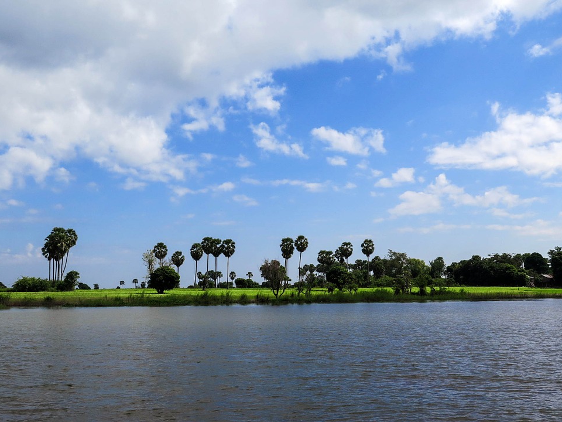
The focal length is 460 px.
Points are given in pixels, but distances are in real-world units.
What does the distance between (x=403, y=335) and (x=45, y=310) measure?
210ft

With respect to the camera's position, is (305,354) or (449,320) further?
(449,320)

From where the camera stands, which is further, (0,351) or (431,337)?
(431,337)

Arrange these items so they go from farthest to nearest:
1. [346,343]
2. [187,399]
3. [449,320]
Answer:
[449,320] → [346,343] → [187,399]

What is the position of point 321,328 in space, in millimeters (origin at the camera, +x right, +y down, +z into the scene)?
(4080, 11807, 46187)

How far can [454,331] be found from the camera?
1678 inches

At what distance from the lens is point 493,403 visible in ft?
57.0

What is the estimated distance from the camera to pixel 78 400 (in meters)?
18.2

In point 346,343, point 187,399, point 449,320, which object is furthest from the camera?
point 449,320

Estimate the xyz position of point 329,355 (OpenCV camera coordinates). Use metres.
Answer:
(3.05, 9.14, 29.09)

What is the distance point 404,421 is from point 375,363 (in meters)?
10.9

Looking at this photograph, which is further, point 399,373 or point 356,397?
point 399,373

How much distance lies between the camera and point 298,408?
664 inches

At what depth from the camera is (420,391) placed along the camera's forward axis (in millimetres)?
19429

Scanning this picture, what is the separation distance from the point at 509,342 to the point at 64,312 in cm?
6344

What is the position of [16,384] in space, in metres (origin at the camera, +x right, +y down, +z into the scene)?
(-12.20, 8.02, 21.20)

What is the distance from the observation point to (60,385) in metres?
21.0

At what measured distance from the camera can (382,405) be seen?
17143mm

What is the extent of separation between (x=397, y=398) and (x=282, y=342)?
17846 mm

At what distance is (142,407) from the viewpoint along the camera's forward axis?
17.1 meters

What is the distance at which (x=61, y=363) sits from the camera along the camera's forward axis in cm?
2682

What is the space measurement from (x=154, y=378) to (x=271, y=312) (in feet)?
159

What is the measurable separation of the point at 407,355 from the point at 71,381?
62.6 feet
